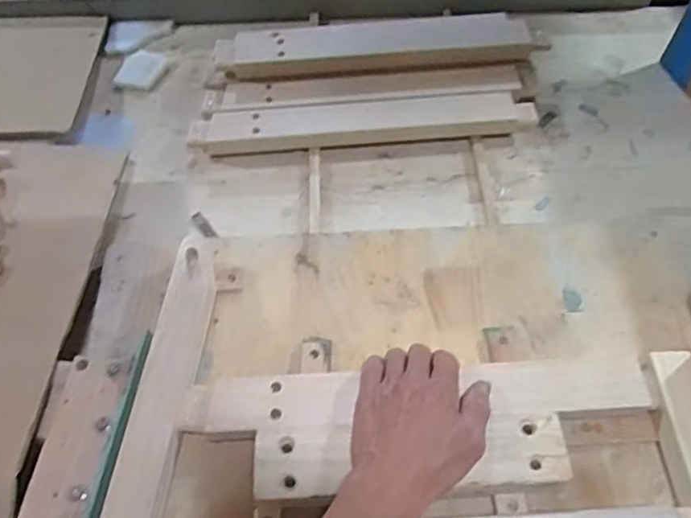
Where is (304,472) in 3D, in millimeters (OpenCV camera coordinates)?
(-33, 172, 489)

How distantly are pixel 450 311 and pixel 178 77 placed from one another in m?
0.517

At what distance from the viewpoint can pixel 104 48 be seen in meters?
0.860

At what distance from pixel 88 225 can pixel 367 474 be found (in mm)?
375

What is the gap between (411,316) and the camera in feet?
1.995

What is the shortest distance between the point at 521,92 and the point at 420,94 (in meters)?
0.128

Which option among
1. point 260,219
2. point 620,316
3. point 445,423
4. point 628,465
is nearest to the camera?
point 445,423

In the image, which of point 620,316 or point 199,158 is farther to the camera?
point 199,158

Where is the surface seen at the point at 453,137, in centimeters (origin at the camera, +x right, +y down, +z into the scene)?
(13.6, -15.3, 76.5)

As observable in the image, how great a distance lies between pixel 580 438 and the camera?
537 millimetres

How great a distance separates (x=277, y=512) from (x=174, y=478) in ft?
0.320

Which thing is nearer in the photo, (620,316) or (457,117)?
(620,316)

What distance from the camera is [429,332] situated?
0.598 meters

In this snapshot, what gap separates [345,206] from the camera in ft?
2.361

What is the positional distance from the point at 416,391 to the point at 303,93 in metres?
0.444

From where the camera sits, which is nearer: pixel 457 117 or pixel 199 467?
pixel 199 467

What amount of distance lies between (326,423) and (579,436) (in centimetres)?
22.7

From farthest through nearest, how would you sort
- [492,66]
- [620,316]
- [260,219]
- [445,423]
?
1. [492,66]
2. [260,219]
3. [620,316]
4. [445,423]

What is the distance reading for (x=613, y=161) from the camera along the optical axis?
2.471 feet

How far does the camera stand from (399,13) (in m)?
0.891

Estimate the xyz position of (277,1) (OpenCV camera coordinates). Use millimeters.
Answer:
(-98, -376, 886)

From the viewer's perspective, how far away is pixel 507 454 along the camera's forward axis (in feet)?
1.621

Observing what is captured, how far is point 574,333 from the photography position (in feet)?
1.941
